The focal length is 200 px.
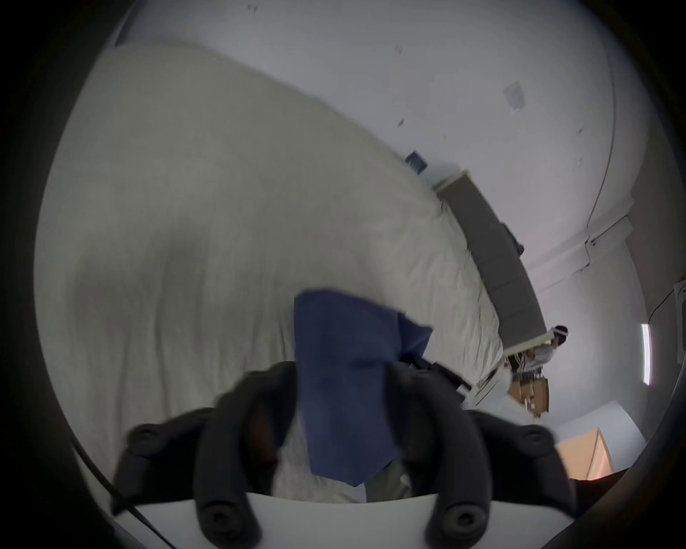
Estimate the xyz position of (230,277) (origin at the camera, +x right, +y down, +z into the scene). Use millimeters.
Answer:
(-104, 2, 168)

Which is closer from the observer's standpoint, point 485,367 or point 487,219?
point 485,367

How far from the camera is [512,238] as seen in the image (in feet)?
3.342

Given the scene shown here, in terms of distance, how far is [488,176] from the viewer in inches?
49.95

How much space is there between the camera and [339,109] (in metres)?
0.792

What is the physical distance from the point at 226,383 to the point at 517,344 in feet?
3.831

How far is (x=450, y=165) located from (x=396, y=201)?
40.66 inches

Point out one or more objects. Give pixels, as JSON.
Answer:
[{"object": "shirt", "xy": [346, 390]}]

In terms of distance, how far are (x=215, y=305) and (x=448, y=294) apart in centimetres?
60.4

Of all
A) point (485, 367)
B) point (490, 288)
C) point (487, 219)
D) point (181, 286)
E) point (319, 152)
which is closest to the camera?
point (181, 286)

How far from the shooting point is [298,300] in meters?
0.207

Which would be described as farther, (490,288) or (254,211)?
(490,288)

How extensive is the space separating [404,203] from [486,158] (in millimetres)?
1180

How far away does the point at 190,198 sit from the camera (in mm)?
161

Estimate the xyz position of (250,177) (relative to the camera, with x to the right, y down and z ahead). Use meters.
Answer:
(-0.122, -0.128, 0.228)

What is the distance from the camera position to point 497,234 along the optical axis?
93.1 cm

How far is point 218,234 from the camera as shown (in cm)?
17.4

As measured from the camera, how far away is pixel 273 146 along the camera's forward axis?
288 millimetres
